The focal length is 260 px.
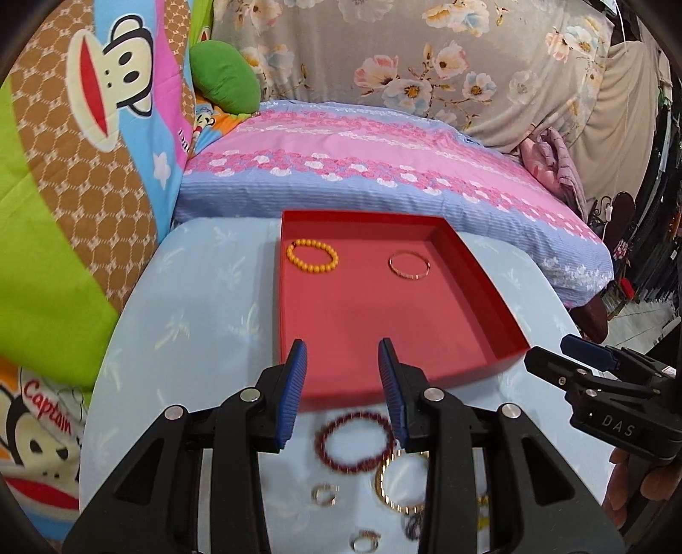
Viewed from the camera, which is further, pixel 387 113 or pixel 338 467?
pixel 387 113

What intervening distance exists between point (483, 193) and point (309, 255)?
18.17 inches

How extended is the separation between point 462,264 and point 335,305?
18.2cm

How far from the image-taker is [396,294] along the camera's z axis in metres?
0.31

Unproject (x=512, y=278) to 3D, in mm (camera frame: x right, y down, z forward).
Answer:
(282, 2, 367)

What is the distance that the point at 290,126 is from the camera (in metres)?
0.67

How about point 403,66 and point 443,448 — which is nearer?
point 443,448

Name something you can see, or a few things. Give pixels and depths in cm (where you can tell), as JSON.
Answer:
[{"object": "red tray", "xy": [503, 315], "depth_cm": 25.2}, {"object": "cartoon-print blanket", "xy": [85, 149]}, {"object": "table", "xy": [192, 307], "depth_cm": 25.7}, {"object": "thin gold bangle", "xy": [408, 264]}, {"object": "yellow bead bracelet", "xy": [312, 255]}, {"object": "dark red bead bracelet", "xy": [353, 441]}]

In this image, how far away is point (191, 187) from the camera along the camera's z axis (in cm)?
38.8

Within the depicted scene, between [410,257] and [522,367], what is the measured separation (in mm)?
219

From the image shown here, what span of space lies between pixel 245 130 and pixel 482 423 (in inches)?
30.57

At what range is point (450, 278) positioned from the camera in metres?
0.34

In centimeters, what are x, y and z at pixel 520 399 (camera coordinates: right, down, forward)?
(20.1, 13.8, 21.9)

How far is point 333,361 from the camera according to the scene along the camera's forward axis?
238 mm

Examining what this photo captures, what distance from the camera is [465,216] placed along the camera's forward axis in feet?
1.50

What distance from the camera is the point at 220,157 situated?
461mm

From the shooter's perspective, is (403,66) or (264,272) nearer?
(264,272)

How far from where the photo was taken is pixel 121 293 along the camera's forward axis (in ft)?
0.78
